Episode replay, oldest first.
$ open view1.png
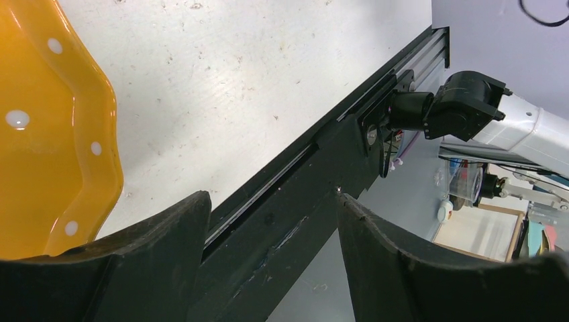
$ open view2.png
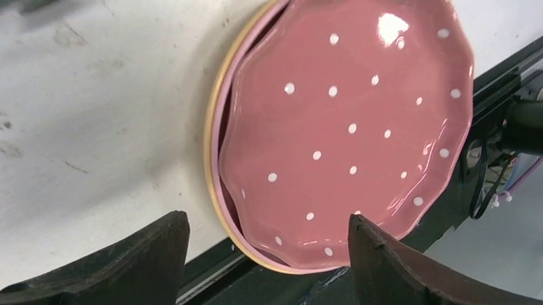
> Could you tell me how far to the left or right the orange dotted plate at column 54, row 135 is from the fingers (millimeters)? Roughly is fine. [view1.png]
left: 102 millimetres
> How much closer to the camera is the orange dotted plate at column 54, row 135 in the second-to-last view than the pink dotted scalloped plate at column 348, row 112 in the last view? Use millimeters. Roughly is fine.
110 millimetres
